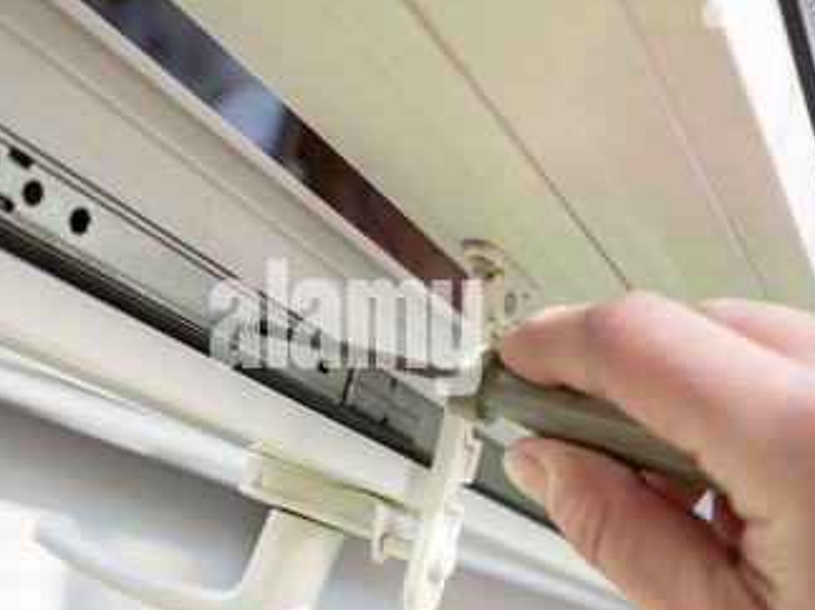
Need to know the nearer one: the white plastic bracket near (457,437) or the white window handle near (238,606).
white plastic bracket

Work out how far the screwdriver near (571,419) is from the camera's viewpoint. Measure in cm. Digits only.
30.7

